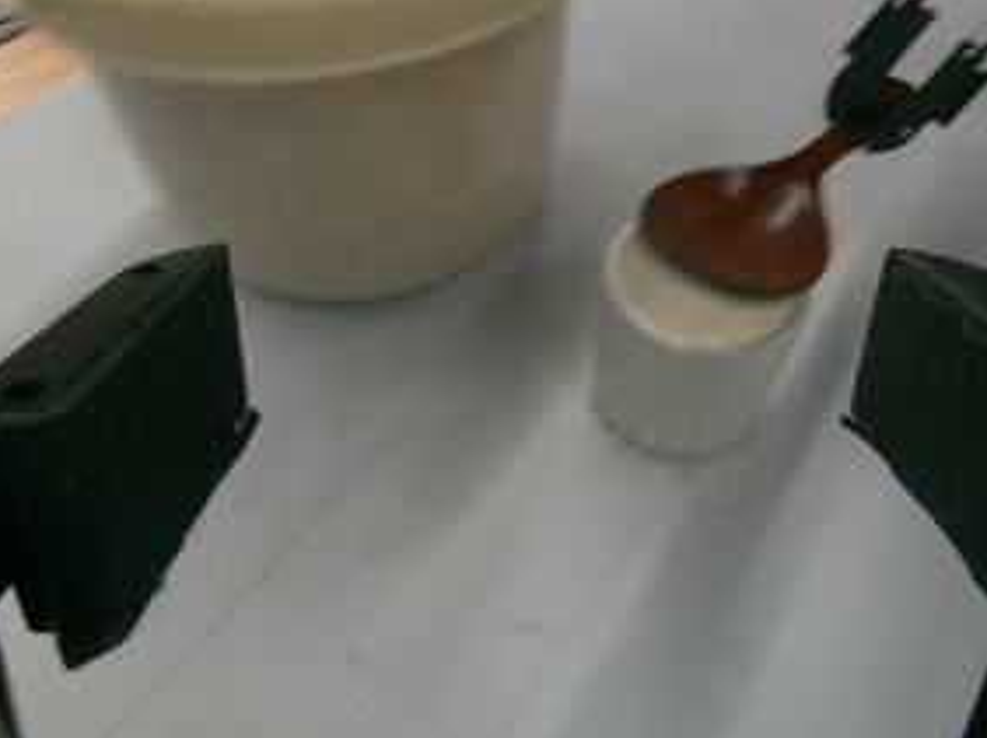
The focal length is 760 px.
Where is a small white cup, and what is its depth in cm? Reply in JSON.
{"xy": [694, 344], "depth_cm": 22.1}
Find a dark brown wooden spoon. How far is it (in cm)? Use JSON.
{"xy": [729, 218], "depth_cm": 23.4}
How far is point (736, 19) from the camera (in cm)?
44.5
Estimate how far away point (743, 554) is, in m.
0.254
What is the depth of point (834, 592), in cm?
24.7
